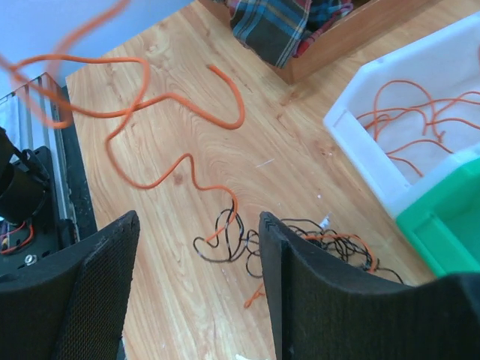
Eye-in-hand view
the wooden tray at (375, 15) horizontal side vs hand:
right
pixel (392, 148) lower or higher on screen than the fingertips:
higher
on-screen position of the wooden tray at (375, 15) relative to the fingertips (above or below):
above
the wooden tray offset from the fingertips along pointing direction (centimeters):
31.3
